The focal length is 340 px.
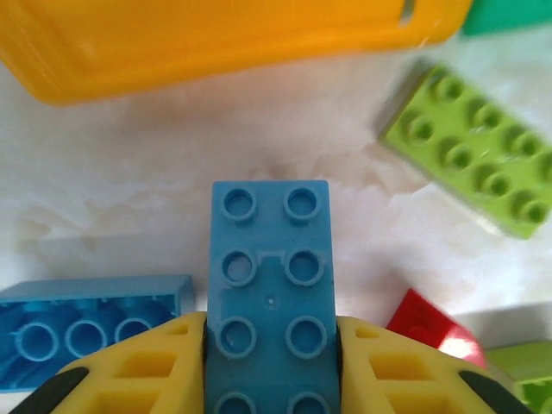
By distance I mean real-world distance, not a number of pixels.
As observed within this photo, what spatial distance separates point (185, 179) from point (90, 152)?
0.037 m

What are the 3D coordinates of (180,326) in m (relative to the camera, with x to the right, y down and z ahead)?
(-0.022, 0.028, 0.083)

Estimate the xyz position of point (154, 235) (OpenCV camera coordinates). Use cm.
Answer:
(-4.4, 1.0, 12.8)

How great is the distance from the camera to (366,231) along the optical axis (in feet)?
0.420

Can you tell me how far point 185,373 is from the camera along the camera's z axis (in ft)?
0.211

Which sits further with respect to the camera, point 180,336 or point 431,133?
point 431,133

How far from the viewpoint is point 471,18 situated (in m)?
0.086

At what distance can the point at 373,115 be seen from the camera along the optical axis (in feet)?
0.406

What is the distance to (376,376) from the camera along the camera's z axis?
6.2 centimetres

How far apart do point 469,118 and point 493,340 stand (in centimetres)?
8.7

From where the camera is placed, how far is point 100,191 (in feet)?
0.414

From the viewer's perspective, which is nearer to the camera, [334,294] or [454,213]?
[334,294]

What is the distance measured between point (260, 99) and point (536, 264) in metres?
0.123

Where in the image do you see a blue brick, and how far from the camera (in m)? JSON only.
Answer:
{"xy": [269, 258], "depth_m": 0.085}

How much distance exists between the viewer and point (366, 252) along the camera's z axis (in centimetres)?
12.9

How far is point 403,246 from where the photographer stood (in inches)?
5.06

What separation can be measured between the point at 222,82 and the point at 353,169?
0.057m
